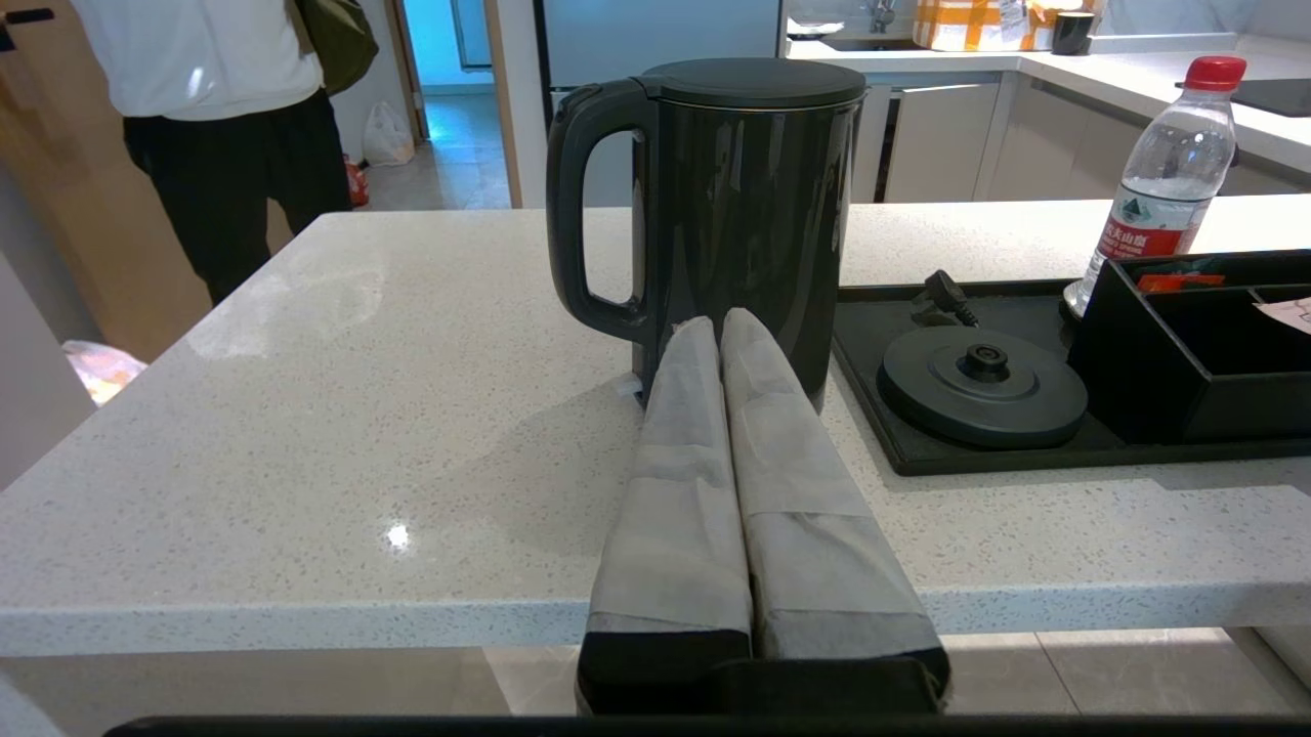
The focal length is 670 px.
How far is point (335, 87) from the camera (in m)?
1.583
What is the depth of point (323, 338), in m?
0.595
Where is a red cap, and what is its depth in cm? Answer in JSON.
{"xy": [1215, 74], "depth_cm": 47.4}
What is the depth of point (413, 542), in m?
0.397
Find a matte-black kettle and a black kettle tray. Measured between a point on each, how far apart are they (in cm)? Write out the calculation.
Matte-black kettle: pixel (743, 216), depth ≈ 37.0 cm
Black kettle tray: pixel (923, 451), depth ≈ 45.3 cm
Gap across the image ≈ 19.2 cm
Depth gap = 45.3 − 37.0 = 8.3 cm
Total distance = √(gap across the image² + depth gap²) = √(19.2² + 8.3²) = 20.9 cm
